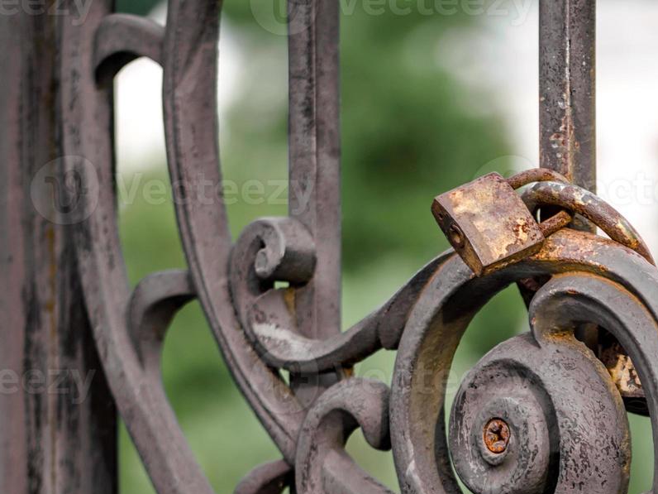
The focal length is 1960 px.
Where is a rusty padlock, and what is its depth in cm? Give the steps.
Position in the image: (488, 223)
Edges: (439, 196), (535, 251)
Span in pixels = √((535 - 439)² + (251 - 196)²) = 111 px
Physical span ≈ 4.2 cm
Distance = focal length × physical span / span in pixels = 1960 × 4.2 / 111 = 74.2 cm
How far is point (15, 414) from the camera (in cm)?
84.7
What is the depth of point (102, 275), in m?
0.846
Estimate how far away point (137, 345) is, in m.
0.841
